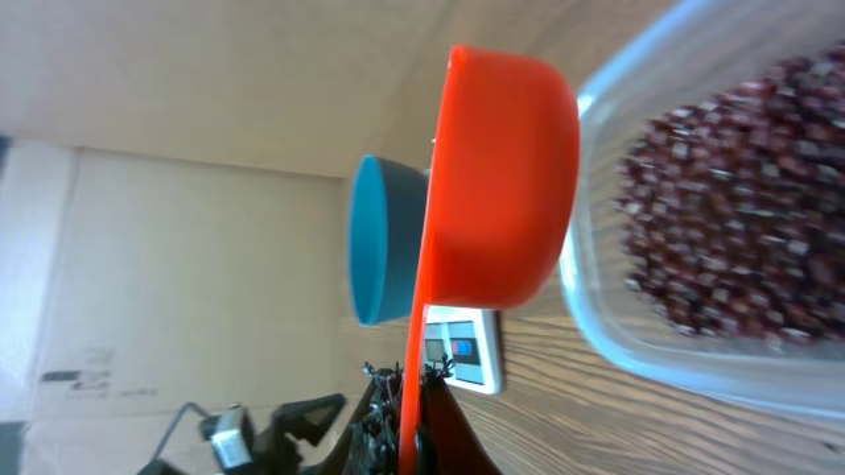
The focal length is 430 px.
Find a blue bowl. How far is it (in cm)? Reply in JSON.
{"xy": [391, 185], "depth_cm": 36.0}
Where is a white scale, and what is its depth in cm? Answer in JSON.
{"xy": [462, 334], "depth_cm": 39.4}
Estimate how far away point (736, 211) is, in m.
0.150
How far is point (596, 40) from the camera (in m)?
0.275
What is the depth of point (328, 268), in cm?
115.9
